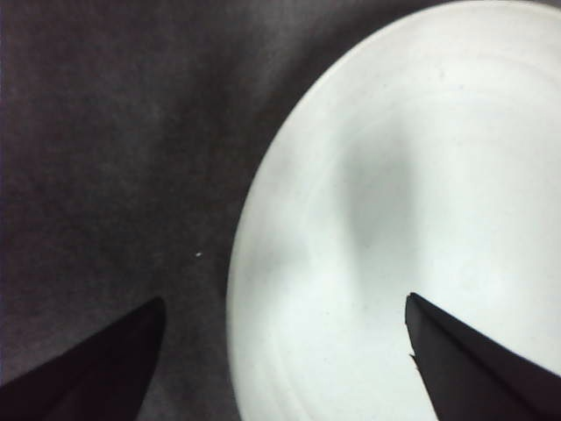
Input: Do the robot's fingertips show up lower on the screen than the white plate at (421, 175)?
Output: Yes.
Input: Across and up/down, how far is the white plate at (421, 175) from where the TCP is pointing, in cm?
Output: Lining the jaws up with the white plate at (421, 175) requires a translation of 5.2 cm to the right and 2.9 cm up.
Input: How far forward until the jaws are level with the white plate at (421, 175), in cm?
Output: For the fingertips to be even with the white plate at (421, 175), the arm must advance 4.8 cm.
